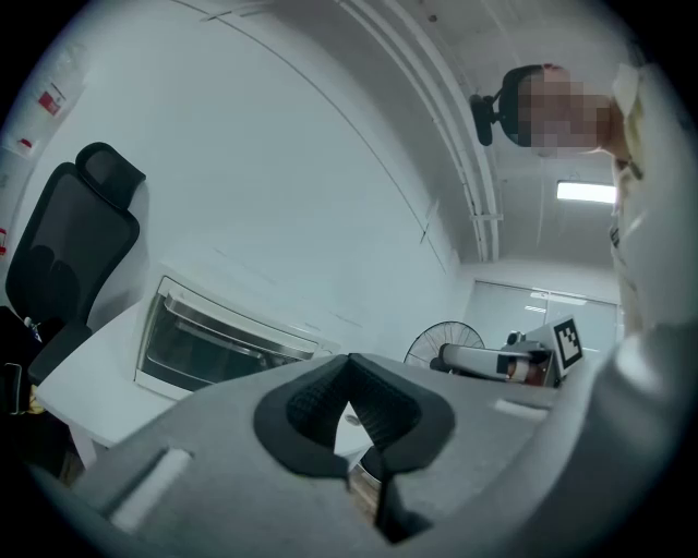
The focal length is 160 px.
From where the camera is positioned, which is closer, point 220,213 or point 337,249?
point 220,213

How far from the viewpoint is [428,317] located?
1.84 m

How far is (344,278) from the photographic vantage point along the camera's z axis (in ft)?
3.30

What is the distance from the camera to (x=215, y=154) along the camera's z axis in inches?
19.58

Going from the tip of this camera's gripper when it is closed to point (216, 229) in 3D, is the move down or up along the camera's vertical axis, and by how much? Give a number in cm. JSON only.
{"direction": "up", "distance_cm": 24.1}

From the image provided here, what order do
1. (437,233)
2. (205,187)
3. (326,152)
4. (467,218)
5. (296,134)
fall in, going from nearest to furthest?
(205,187) → (296,134) → (326,152) → (437,233) → (467,218)

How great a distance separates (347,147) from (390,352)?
1.69 meters

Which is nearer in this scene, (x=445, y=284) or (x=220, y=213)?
(x=220, y=213)

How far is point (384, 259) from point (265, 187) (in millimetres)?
904

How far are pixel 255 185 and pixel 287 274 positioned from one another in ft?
1.46

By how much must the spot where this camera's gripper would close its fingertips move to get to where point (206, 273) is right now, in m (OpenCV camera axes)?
(-0.599, -0.058, 0.453)

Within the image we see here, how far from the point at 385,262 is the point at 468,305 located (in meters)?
1.78

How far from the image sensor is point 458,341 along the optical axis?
1064 mm

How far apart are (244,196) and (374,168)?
34.59 inches

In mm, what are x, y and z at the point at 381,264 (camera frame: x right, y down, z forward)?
(243, -73, 1198)

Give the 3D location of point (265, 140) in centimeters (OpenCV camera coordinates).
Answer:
(-39.8, -64.7, 61.2)

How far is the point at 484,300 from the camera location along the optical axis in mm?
1942

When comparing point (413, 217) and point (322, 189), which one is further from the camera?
point (413, 217)

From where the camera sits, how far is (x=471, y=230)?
251.9 cm

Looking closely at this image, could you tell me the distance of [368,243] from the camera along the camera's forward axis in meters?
1.09

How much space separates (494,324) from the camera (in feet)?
5.64

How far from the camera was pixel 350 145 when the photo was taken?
90.0 cm

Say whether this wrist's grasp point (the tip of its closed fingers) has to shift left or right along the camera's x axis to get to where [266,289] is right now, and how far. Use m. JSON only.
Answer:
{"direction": "left", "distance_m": 0.395}

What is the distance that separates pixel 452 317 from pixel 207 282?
2668mm

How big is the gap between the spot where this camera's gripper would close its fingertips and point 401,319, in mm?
1500

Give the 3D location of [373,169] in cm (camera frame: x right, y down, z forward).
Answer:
(17.9, -74.2, 104.3)

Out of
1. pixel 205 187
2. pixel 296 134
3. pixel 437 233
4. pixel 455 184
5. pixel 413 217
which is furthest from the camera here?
pixel 455 184
